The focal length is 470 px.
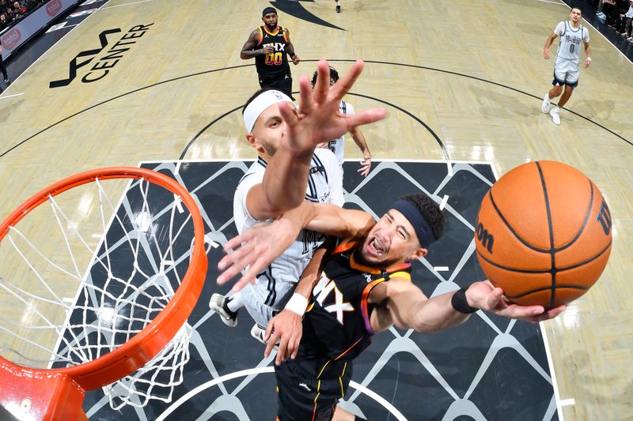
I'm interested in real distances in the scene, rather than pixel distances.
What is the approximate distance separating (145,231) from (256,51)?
2.48 m

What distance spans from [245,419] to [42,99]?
689cm

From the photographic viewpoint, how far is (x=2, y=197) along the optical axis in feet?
19.1

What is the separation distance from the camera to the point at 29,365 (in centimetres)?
394

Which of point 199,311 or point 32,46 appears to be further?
point 32,46

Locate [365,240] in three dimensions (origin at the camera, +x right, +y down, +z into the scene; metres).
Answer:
(0.26, 0.16, 2.55)

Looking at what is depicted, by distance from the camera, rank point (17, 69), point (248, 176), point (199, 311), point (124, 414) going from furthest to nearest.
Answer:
point (17, 69) > point (199, 311) > point (124, 414) > point (248, 176)

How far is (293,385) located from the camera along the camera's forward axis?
2.84 m

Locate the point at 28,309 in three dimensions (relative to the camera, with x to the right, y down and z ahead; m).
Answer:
(-2.72, 0.94, 4.45)

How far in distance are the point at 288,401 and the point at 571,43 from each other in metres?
6.01

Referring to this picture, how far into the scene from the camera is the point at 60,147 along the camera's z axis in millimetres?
6641

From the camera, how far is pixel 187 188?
5605 mm

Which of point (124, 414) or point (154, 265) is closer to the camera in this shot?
point (124, 414)

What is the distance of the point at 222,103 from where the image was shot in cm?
732

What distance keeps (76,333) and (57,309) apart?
1.45ft

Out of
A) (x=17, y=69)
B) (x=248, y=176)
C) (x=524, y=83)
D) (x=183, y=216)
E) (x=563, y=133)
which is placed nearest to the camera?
(x=248, y=176)

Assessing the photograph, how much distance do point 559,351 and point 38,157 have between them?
262 inches

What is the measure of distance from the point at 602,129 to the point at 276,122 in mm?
5951

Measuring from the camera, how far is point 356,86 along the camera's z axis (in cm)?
762

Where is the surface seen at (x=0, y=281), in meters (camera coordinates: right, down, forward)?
(-3.04, 0.68, 4.52)

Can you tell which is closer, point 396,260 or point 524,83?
point 396,260

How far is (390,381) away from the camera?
3.81 m

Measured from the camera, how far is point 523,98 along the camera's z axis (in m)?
7.34
